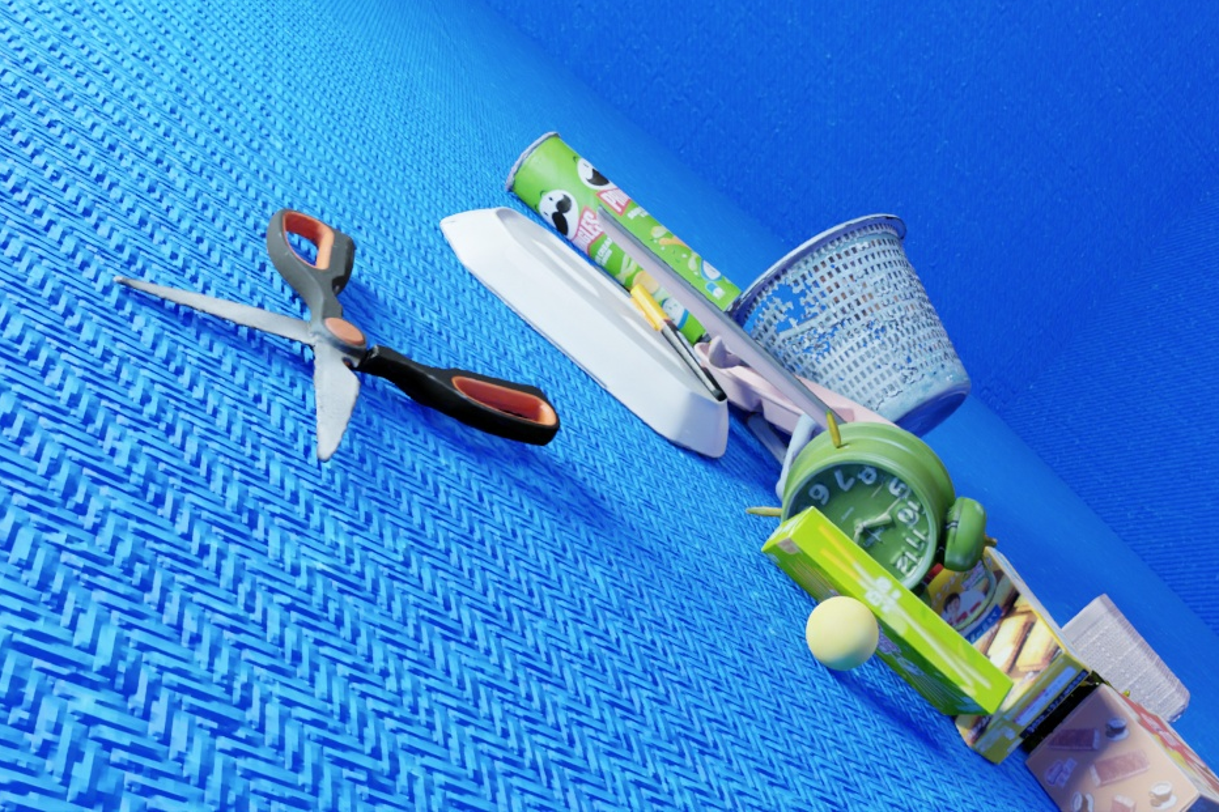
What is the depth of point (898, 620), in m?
0.71
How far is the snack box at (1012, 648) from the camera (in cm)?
79.6
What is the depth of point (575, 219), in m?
1.07
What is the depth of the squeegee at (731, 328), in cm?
95.0
